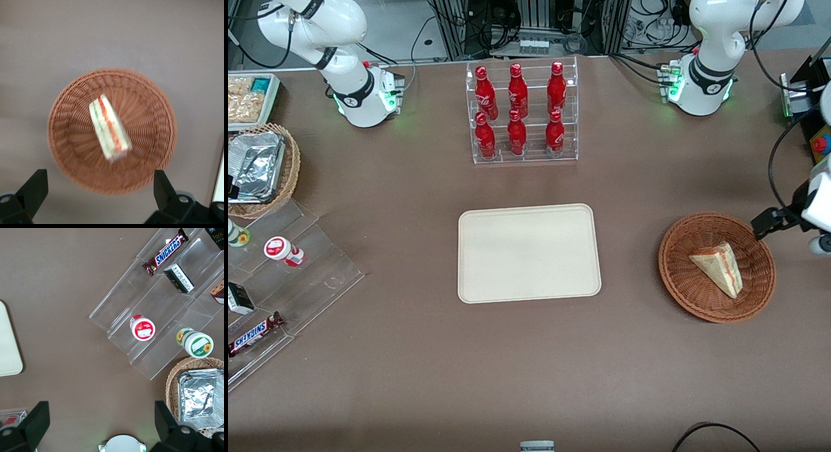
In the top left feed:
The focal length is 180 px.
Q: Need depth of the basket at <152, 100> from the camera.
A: 42.3 centimeters or so.
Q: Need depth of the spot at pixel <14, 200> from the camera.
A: 10.5 centimeters or so.
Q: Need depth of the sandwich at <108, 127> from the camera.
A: 36.5 centimeters or so.
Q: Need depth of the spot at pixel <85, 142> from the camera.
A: 45.6 centimeters or so.
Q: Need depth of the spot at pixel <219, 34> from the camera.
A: 43.8 centimeters or so.
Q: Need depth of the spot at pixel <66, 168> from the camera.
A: 42.6 centimeters or so.
